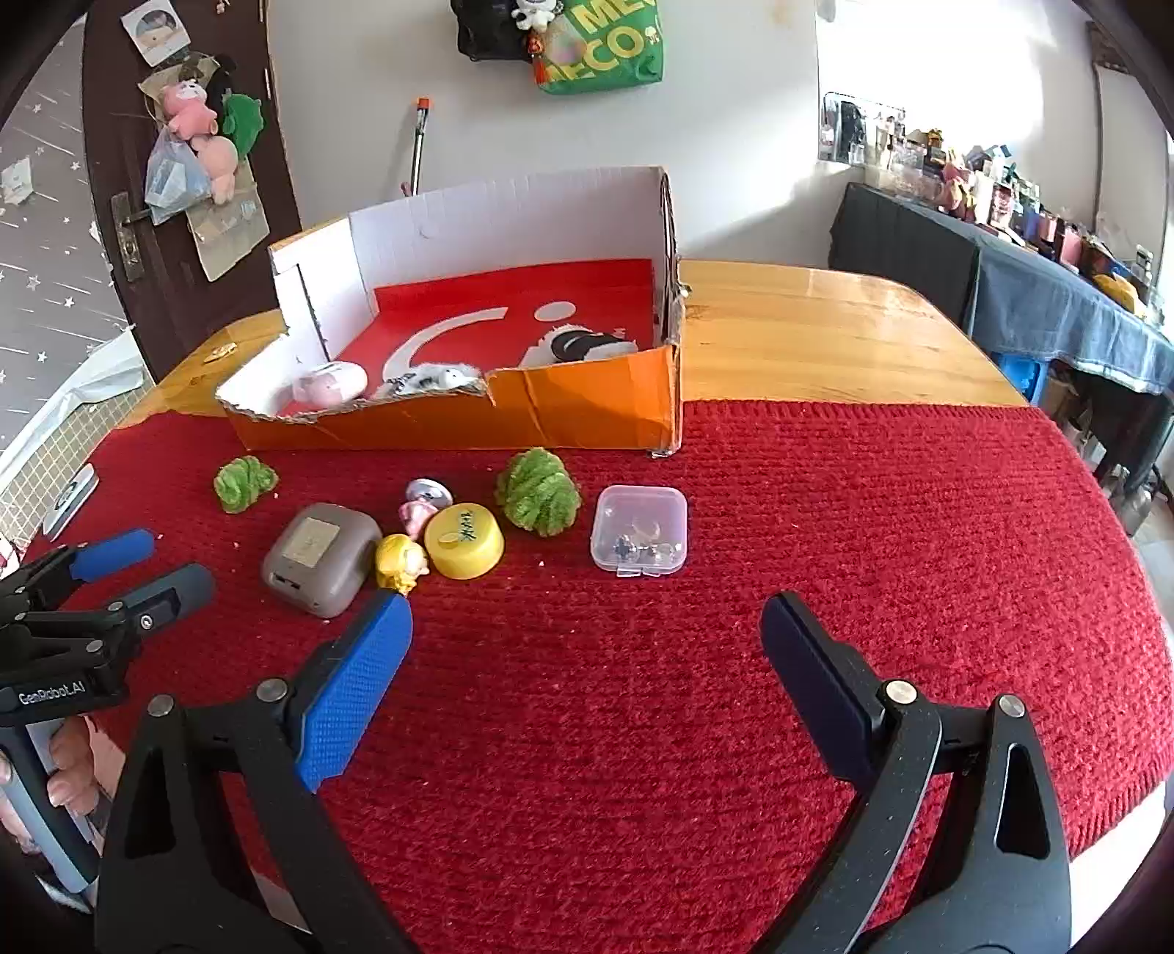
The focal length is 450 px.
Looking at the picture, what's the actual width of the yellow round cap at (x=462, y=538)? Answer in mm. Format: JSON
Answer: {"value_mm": 29}
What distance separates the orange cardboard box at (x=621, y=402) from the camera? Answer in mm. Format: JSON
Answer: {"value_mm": 184}
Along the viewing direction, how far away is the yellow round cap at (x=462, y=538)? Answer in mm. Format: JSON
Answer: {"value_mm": 165}
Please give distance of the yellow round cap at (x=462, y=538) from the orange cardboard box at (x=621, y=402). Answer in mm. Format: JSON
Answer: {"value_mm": 83}
